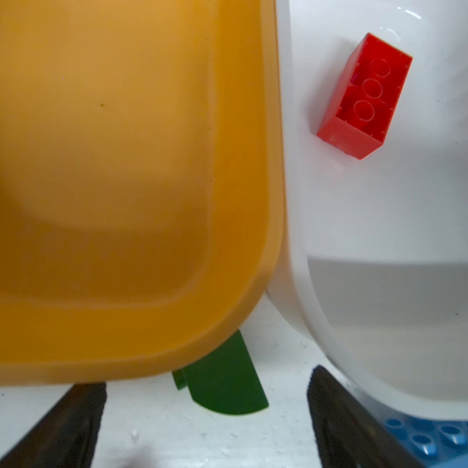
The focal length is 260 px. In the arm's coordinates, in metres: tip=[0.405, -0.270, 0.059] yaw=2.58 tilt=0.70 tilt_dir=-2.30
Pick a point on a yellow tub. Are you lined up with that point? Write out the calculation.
Yellow tub: at (75, 365)
Where the gripper would land if it went straight down: (197, 367)
Error right in the image: about -0.038 m
Error up in the image: about 0.010 m
Image right, in the arm's axes = (cos(yaw), sin(yaw)) = (cos(2.58), sin(2.58)) = (-0.846, 0.533)
Image up, in the arm's axes = (-sin(yaw), cos(yaw)) = (-0.533, -0.846)
Move = error right * image right + error up * image up = -0.038 * (-0.846, 0.533) + 0.010 * (-0.533, -0.846) = (0.027, -0.029) m
Goal = tip + move = (0.405, -0.270) + (0.027, -0.029) = (0.432, -0.299) m
Distance to move = sqrt(0.027^2 + (-0.029)^2) = 0.040 m
Lined up (within 0.02 m)? 0.040 >= 0.02, so no
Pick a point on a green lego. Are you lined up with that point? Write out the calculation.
Green lego: at (223, 385)
Where the gripper would land if it went straight down: (197, 367)
Error right in the image: about 0.011 m
Error up in the image: about -0.007 m
Image right, in the arm's axes = (cos(yaw), sin(yaw)) = (cos(2.58), sin(2.58)) = (-0.846, 0.533)
Image up, in the arm's axes = (-sin(yaw), cos(yaw)) = (-0.533, -0.846)
Move = error right * image right + error up * image up = 0.011 * (-0.846, 0.533) + (-0.007) * (-0.533, -0.846) = (-0.006, 0.012) m
Goal = tip + move = (0.405, -0.270) + (-0.006, 0.012) = (0.399, -0.258) m
Distance to move = sqrt((-0.006)^2 + 0.012^2) = 0.013 m
Lined up (within 0.02 m)? 0.013 < 0.02, so yes
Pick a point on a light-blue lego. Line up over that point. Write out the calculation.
Light-blue lego: at (452, 445)
Where the gripper would land if it went straight down: (197, 367)
Error right in the image: about 0.119 m
Error up in the image: about -0.037 m
Image right, in the arm's axes = (cos(yaw), sin(yaw)) = (cos(2.58), sin(2.58)) = (-0.846, 0.533)
Image up, in the arm's axes = (-sin(yaw), cos(yaw)) = (-0.533, -0.846)
Move = error right * image right + error up * image up = 0.119 * (-0.846, 0.533) + (-0.037) * (-0.533, -0.846) = (-0.081, 0.095) m
Goal = tip + move = (0.405, -0.270) + (-0.081, 0.095) = (0.324, -0.175) m
Distance to move = sqrt((-0.081)^2 + 0.095^2) = 0.125 m
Lined up already (within 0.02 m)? 0.125 >= 0.02, so no
